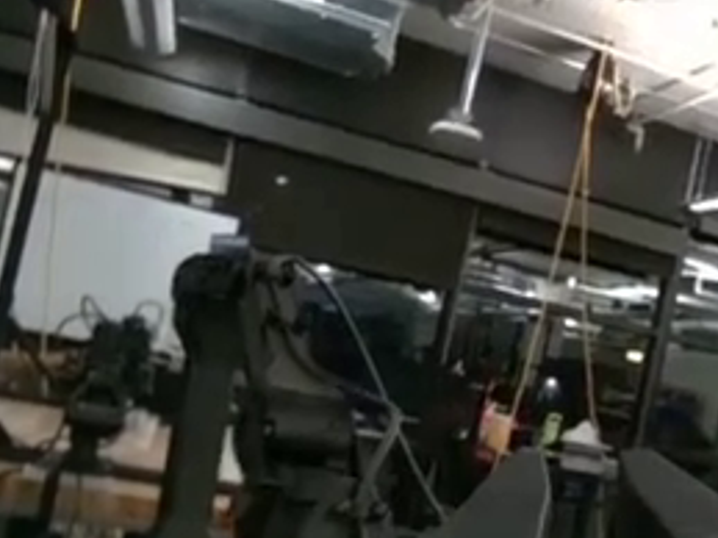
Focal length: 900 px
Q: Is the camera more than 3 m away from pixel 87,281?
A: yes
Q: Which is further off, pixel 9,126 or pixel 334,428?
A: pixel 9,126
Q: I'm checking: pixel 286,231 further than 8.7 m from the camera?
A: no
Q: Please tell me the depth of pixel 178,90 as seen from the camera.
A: 3.91 m
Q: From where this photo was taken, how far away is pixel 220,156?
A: 3.89 m
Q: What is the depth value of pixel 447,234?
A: 3.95 m
